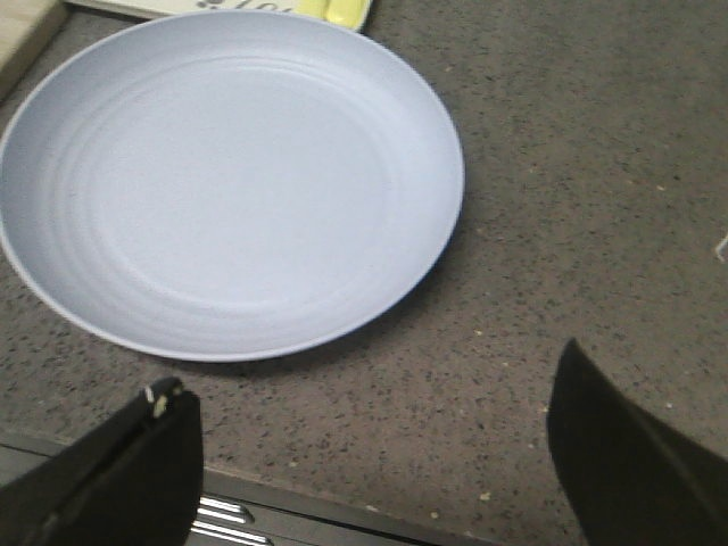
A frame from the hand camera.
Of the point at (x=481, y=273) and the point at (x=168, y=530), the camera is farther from the point at (x=481, y=273).
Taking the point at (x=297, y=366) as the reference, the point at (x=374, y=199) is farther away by 48 mm.
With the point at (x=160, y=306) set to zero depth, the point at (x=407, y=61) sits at 110 mm.
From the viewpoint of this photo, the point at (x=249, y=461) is 231 mm away.
